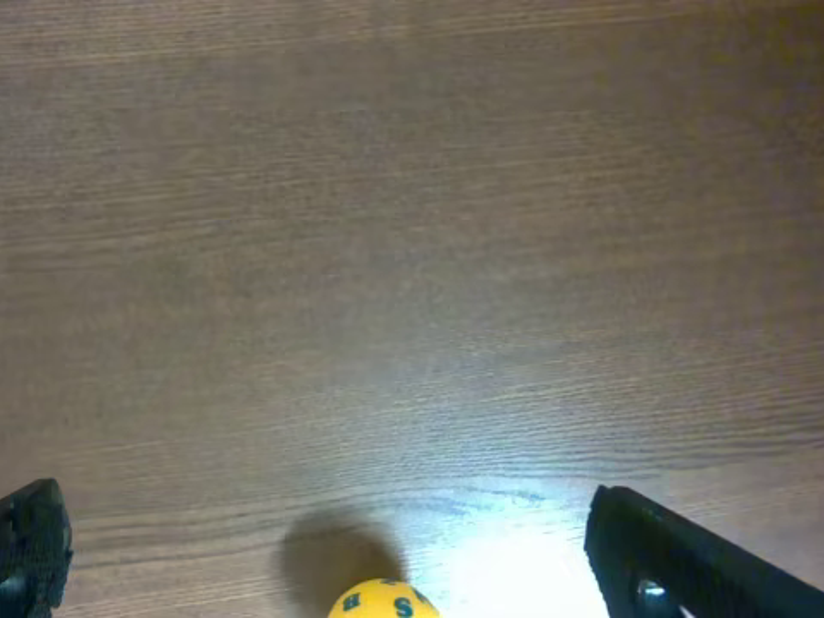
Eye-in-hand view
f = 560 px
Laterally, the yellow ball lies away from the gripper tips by 2.3 centimeters to the right.
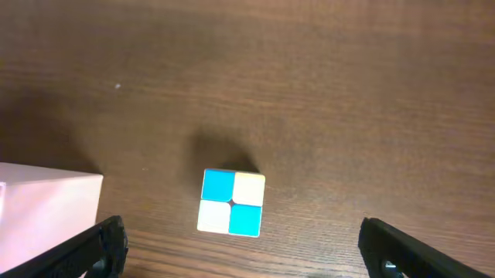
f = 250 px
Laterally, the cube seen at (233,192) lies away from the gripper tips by 1.0 centimeters to the left.
